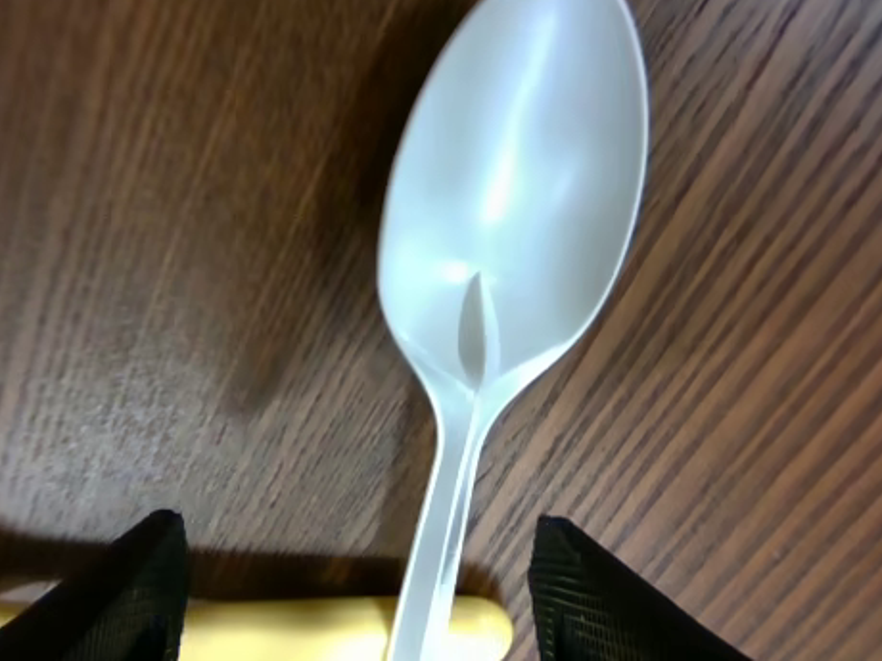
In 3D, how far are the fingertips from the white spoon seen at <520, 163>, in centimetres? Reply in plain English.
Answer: approx 6.1 cm
